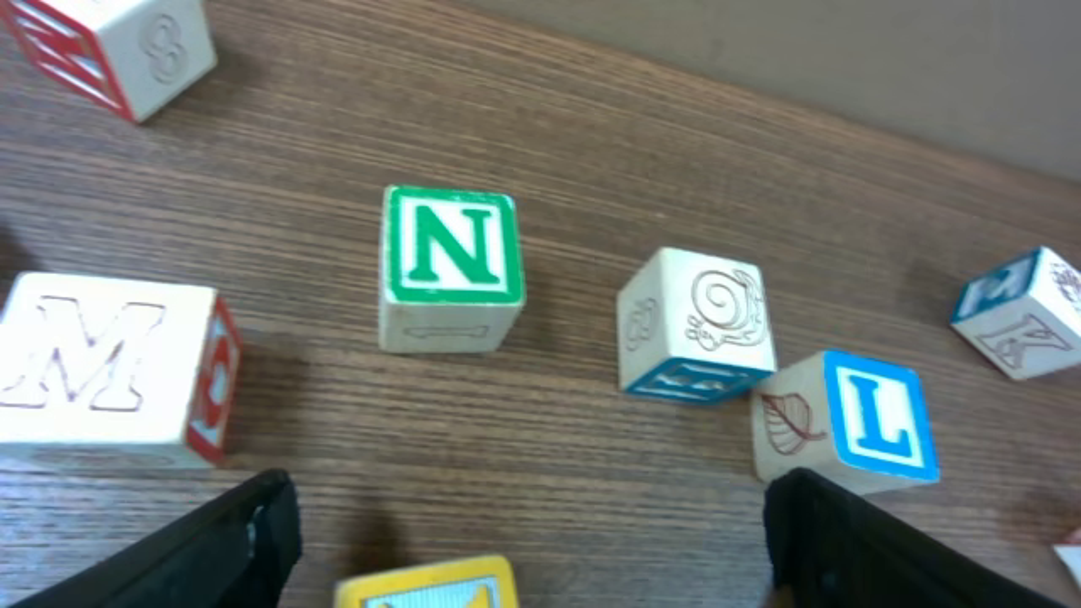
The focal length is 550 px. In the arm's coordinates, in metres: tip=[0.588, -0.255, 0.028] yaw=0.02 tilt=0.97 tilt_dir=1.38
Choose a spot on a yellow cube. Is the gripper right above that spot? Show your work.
Yellow cube: pixel (467, 583)
Going straight down, the gripper lands at: (486, 522)
Gap right in the picture ~ -0.009 m
Gap up in the picture ~ -0.014 m
Picture right, in the arm's axes = (cos(yaw), sin(yaw)) = (cos(0.02), sin(0.02)) = (1.000, 0.020)
Picture up, in the arm's axes = (-sin(yaw), cos(yaw)) = (-0.020, 1.000)
Move = gap right * picture right + gap up * picture up = -0.009 * (1.000, 0.020) + (-0.014) * (-0.020, 1.000) = (-0.009, -0.014) m
New position = tip + move = (0.588, -0.255) + (-0.009, -0.014) = (0.579, -0.269) m
Distance to move = sqrt((-0.009)**2 + (-0.014)**2) = 0.017 m
Lined up (within 0.02 m)? 0.017 < 0.02, so yes
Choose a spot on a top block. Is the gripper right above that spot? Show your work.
Top block: pixel (451, 281)
Going straight down, the gripper lands at: (486, 522)
Gap right in the picture ~ -0.017 m
Gap up in the picture ~ 0.045 m
Picture right, in the arm's axes = (cos(yaw), sin(yaw)) = (cos(0.02), sin(0.02)) = (1.000, 0.020)
Picture up, in the arm's axes = (-sin(yaw), cos(yaw)) = (-0.020, 1.000)
Move = gap right * picture right + gap up * picture up = -0.017 * (1.000, 0.020) + 0.045 * (-0.020, 1.000) = (-0.018, 0.045) m
New position = tip + move = (0.588, -0.255) + (-0.018, 0.045) = (0.570, -0.210) m
Distance to move = sqrt((-0.018)**2 + 0.045**2) = 0.048 m
Lined up (within 0.02 m)? 0.048 >= 0.02, so no
